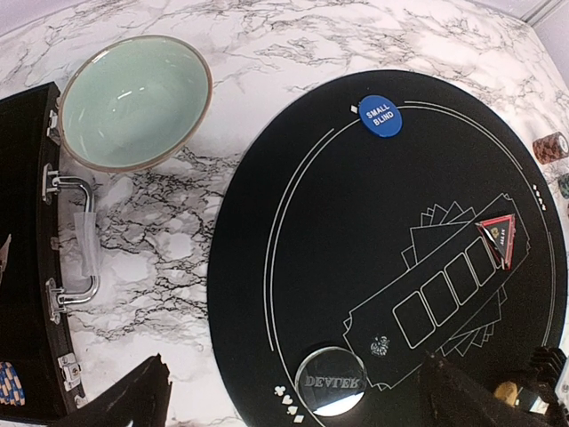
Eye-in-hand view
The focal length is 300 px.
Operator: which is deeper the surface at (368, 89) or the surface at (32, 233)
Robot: The surface at (368, 89).
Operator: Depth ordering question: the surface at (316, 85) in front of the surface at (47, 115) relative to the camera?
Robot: No.
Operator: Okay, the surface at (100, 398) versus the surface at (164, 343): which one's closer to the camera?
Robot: The surface at (100, 398).
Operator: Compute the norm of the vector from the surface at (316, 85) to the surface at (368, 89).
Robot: 0.057 m.
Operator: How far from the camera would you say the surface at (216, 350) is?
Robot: 0.214 m.
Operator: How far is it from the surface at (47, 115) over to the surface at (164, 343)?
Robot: 0.222 m.
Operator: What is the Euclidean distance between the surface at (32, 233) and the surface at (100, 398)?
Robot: 0.187 m.
